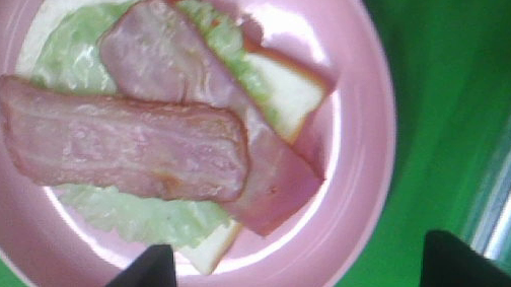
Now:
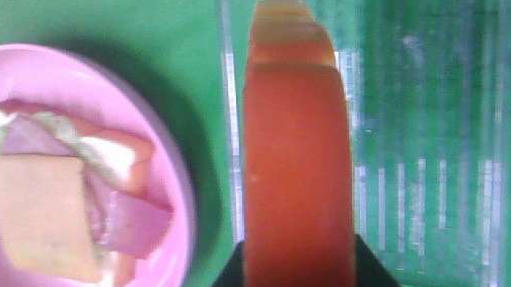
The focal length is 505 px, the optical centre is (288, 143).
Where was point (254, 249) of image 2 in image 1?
moved
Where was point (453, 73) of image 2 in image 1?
out of view
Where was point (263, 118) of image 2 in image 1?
moved
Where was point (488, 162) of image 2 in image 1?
out of view
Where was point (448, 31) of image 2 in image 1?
out of view
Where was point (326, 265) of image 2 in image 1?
moved
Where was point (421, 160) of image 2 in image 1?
out of view
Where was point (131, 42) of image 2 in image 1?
out of view
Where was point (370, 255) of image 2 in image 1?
on the gripper
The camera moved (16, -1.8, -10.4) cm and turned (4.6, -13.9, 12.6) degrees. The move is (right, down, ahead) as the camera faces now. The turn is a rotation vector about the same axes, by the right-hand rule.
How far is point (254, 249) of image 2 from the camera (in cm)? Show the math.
Same point in image 1: it moved, so can't triangulate
Depth by eye: about 7.9 cm
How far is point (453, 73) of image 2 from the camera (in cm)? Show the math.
Same point in image 1: out of view, so can't triangulate
Depth by eye: about 26.8 cm
